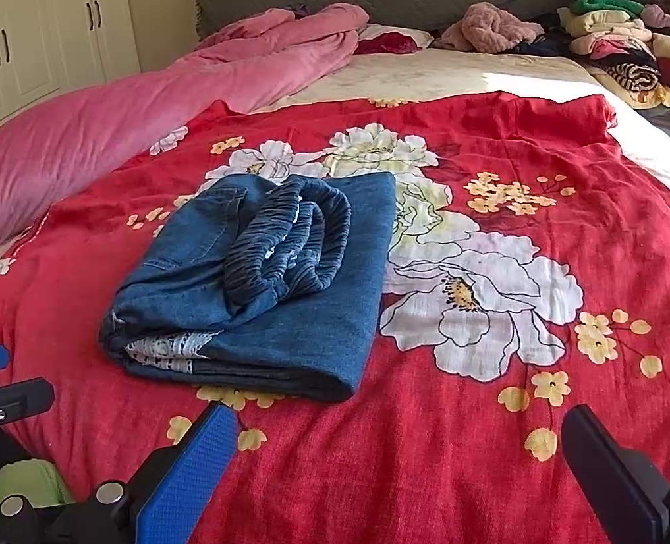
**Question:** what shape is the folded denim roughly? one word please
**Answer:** rectangular

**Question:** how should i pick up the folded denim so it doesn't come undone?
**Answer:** support it from underneath, keeping the layers together

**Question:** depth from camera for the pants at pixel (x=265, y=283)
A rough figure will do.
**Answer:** Approx. 23 cm

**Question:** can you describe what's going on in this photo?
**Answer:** a folded blue denim garment is lying on a red cloth with a big floral print, spread over a bed. there's a pink cover bunched up on the left and piles of folded fabric at the back right. gripper jaws with a blue pad are visible at the bottom of the view.

